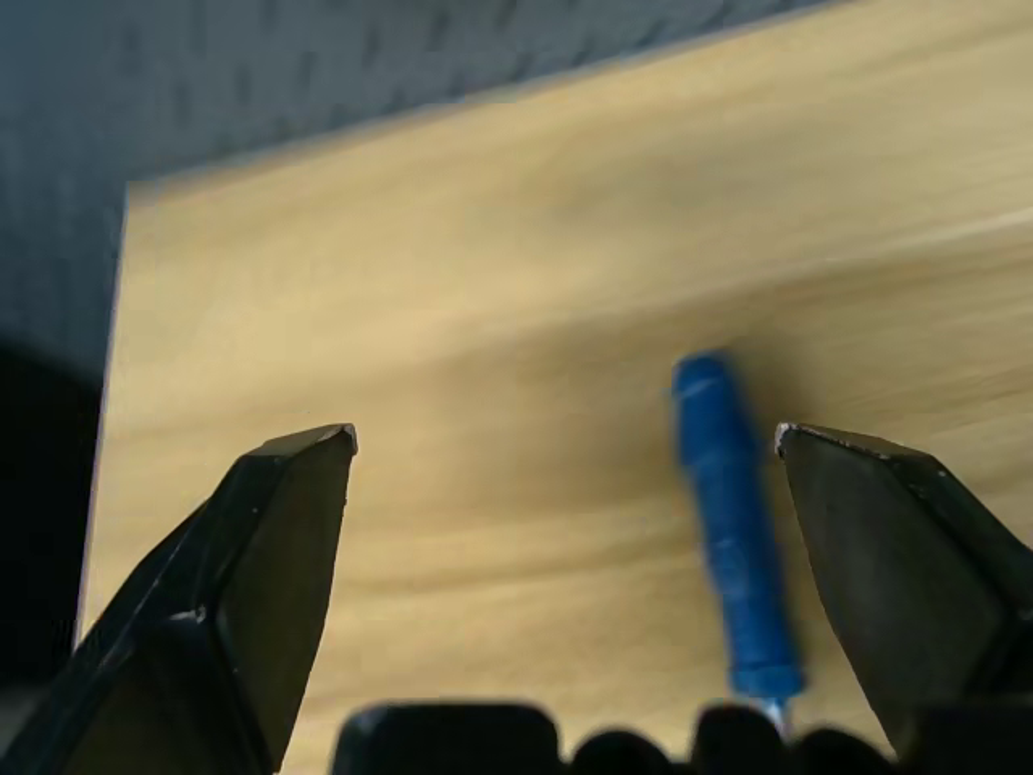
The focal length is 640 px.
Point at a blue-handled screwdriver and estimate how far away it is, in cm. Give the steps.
Position in the image: (719, 444)
Opposite edges: (705, 552), (773, 537)
Apparent size = sqrt((773 - 705)^2 + (552 - 537)^2) = 70 px
Real size: about 1.6 cm
Depth = focal length * real size / apparent size = 640 * 1.6 / 70 = 14.6 cm
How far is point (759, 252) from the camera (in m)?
0.187
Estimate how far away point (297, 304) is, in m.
0.222
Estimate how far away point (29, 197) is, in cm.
26.3
